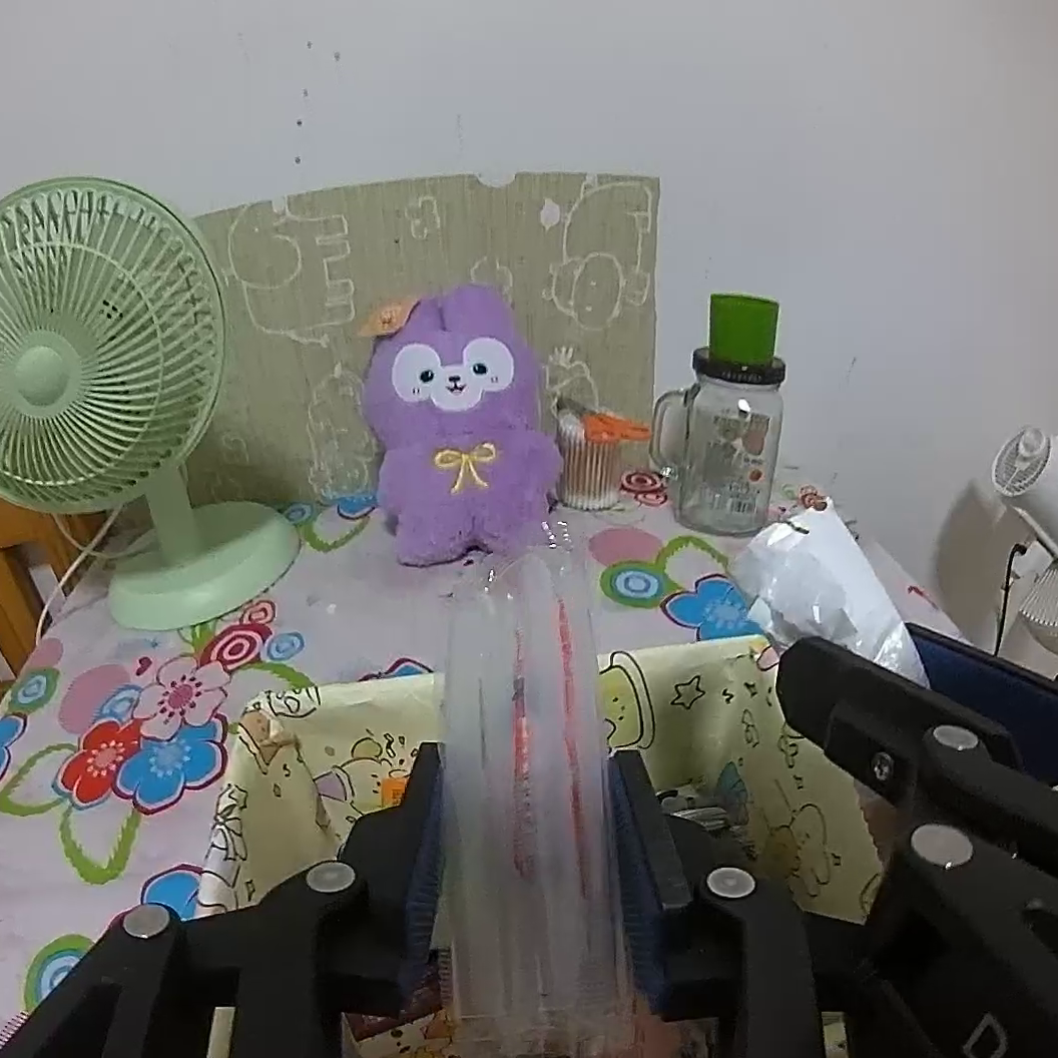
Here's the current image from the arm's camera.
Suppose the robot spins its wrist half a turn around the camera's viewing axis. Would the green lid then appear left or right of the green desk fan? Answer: left
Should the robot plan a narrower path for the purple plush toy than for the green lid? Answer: no
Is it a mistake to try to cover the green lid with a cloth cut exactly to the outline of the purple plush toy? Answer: no
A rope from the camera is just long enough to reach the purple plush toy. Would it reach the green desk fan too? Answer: yes
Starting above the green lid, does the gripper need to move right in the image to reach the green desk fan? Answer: no
